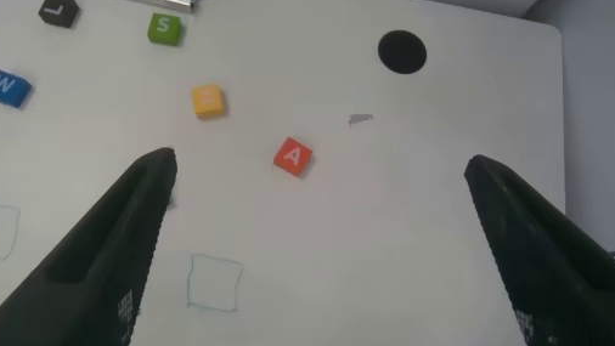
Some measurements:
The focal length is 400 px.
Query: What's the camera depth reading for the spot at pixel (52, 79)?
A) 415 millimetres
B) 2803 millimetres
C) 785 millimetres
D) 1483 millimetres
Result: A) 415 millimetres
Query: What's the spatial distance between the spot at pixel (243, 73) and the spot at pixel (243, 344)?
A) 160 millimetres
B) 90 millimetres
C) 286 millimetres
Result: C) 286 millimetres
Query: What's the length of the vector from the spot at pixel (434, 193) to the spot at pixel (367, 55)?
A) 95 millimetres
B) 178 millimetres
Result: B) 178 millimetres
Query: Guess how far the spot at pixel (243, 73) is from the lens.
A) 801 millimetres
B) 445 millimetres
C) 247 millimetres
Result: B) 445 millimetres
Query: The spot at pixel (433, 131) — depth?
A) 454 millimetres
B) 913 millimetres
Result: A) 454 millimetres
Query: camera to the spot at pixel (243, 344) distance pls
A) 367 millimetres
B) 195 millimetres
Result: A) 367 millimetres
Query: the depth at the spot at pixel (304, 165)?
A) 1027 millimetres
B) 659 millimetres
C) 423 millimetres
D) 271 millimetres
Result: C) 423 millimetres
